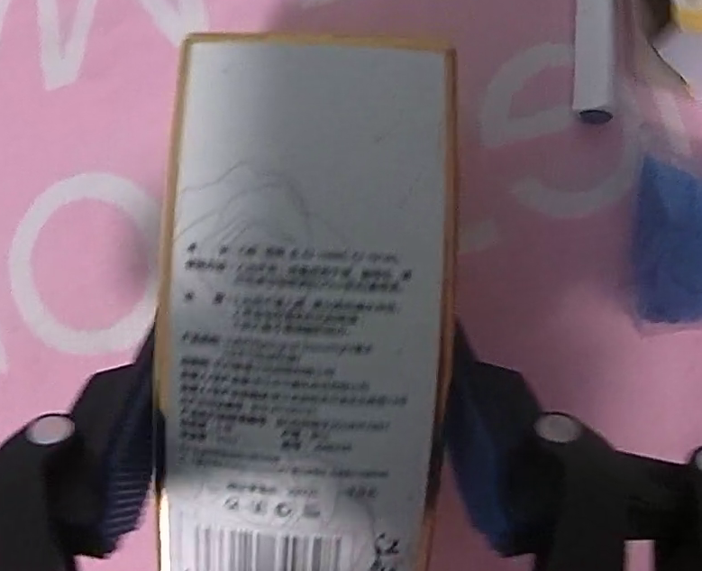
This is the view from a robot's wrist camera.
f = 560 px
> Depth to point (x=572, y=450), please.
about 8 cm
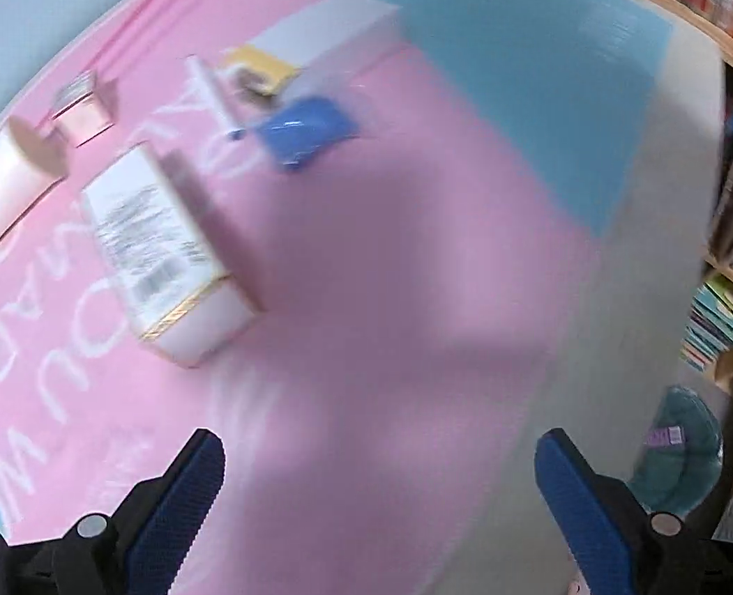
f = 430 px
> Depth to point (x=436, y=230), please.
about 22 cm
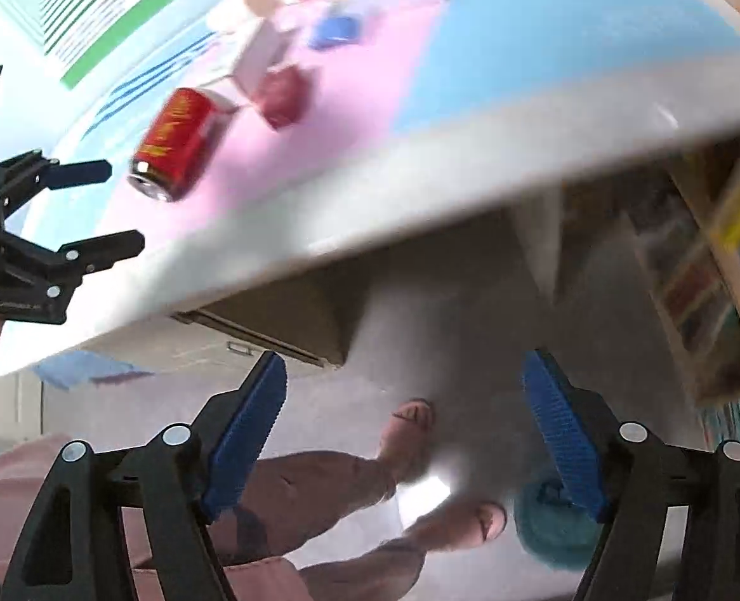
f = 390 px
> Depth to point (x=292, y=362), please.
about 90 cm
